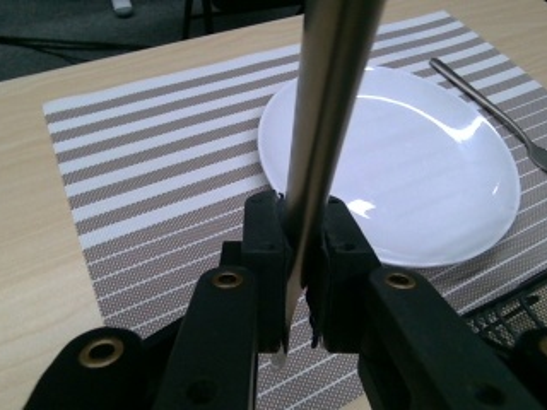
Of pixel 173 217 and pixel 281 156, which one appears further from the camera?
pixel 281 156

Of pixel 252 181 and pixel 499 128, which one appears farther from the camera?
pixel 499 128

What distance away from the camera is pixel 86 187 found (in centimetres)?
26.5

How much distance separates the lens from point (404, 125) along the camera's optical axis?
1.060 feet

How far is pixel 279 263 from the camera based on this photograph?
0.078m

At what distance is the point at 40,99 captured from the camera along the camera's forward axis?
308 millimetres

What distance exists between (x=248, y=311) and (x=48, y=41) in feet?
5.319

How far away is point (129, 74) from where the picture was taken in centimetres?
33.7

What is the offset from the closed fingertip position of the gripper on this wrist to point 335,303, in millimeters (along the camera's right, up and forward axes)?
(8, -14, -33)

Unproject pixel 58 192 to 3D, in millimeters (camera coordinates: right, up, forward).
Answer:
(-154, 9, 260)

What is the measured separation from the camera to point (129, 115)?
30.8 cm

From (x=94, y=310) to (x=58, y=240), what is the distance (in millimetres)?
58

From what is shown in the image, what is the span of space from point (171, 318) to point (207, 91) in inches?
8.05

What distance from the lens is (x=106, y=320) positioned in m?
0.215

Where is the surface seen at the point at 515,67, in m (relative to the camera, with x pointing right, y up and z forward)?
(0.255, 0.146, 0.398)

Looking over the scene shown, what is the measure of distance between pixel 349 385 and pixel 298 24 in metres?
0.359

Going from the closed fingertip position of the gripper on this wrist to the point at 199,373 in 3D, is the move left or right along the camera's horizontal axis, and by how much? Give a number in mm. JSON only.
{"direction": "left", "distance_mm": 16}

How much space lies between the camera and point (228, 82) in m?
0.342

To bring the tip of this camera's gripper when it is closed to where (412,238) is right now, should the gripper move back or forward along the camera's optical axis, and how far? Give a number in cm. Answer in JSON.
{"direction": "forward", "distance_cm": 14.6}

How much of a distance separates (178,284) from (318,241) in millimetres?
165

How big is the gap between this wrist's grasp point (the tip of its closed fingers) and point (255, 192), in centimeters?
16.4

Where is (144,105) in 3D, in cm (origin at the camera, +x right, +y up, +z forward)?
(-11.2, 8.6, 31.6)

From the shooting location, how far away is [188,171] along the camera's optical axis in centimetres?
28.0

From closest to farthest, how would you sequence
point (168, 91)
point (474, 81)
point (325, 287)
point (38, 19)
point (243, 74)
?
point (325, 287) < point (168, 91) < point (243, 74) < point (474, 81) < point (38, 19)

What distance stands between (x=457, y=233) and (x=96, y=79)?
0.325m

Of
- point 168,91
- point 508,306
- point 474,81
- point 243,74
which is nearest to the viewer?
point 508,306

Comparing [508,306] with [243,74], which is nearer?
[508,306]
